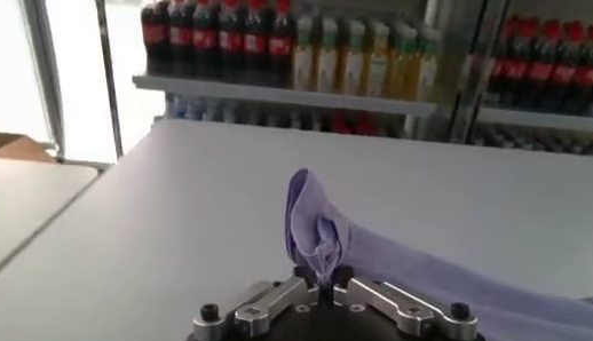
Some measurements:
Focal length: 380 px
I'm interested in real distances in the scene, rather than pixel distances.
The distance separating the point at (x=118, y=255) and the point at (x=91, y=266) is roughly 2.2 cm.
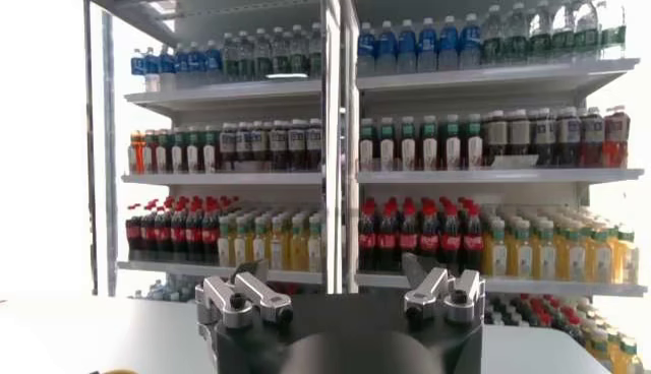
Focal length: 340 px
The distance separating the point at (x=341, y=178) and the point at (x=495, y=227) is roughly 52.8 cm.
